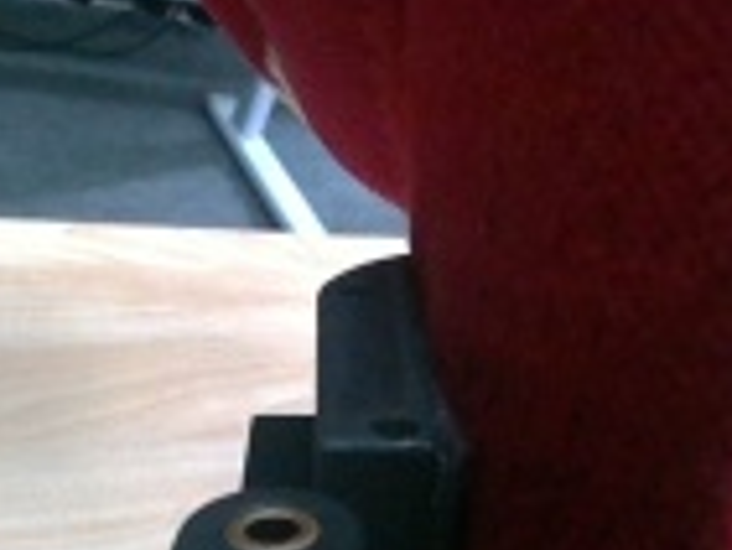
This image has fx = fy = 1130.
Question: Does the red fabric near x=656, y=215 appear closer to the camera than the point at x=142, y=469 in this picture? True or false?
Answer: true

Question: In this image, is the point at x=319, y=153 over 30 inches away from the camera? True or false?
Answer: true

Question: Let me check the distance from the point at x=153, y=204 to the red fabric near x=656, y=215. I need it in inches. Roughly is fine. Reply in plain English.
Answer: Straight line: 67 inches.

